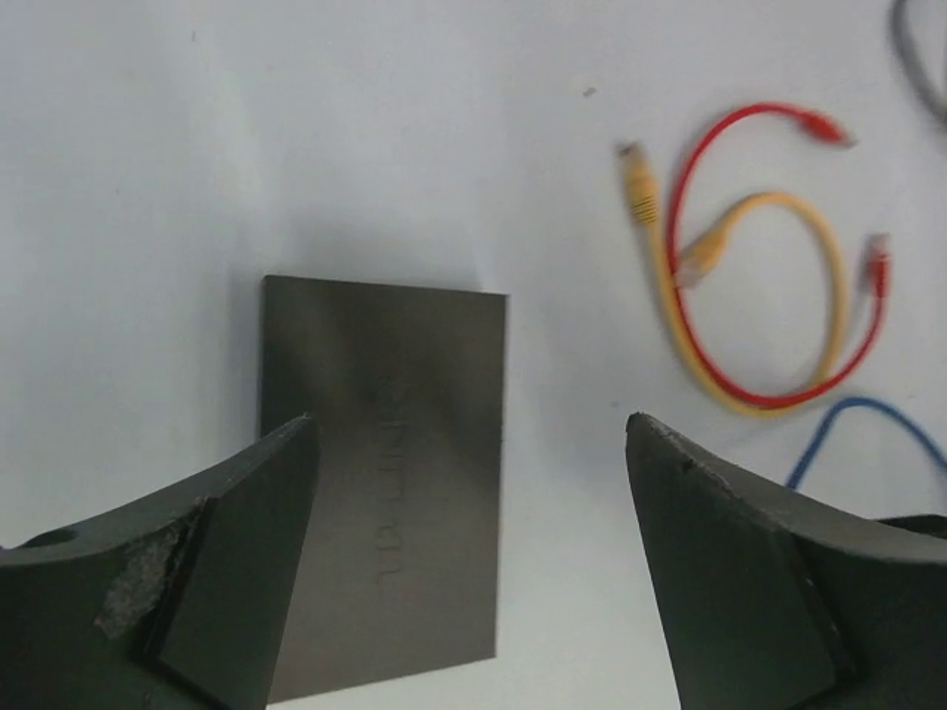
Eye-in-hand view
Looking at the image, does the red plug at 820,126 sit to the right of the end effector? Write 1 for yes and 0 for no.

1

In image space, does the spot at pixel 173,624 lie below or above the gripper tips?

below

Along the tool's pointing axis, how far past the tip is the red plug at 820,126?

260 millimeters

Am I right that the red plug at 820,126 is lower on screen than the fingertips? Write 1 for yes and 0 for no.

0

